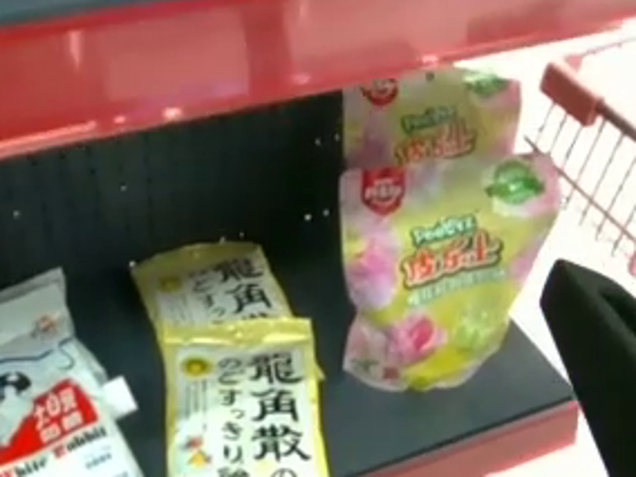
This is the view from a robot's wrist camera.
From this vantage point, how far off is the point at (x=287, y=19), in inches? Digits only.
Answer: 10.7
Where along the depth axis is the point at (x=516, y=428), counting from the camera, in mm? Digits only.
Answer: 649
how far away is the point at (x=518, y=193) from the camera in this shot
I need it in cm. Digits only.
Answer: 59.6
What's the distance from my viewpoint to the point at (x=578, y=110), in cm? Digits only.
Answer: 65.5
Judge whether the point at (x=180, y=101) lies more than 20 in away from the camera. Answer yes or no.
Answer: No
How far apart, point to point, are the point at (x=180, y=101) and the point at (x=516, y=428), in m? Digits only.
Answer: 0.492
